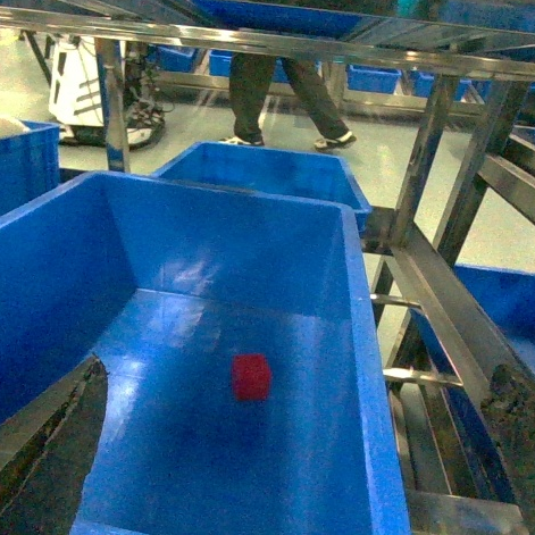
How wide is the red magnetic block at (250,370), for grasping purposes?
4.1 cm

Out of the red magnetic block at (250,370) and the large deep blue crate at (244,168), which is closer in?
the red magnetic block

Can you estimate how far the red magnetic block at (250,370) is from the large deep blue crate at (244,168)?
62.6 cm

